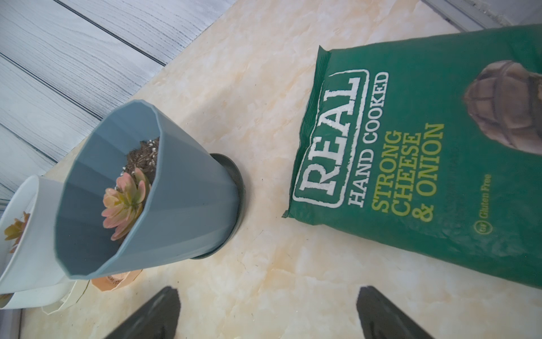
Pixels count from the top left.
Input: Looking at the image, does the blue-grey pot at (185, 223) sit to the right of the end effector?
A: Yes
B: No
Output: B
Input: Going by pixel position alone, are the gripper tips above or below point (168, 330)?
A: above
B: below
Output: A
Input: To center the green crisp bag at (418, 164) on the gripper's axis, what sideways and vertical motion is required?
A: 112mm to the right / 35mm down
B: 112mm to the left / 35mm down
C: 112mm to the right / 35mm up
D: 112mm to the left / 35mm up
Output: C
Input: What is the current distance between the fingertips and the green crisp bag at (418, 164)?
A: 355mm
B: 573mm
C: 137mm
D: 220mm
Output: C
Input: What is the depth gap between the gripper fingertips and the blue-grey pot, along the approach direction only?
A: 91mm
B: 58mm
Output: B
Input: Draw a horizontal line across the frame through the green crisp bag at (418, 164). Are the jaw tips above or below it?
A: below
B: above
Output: A
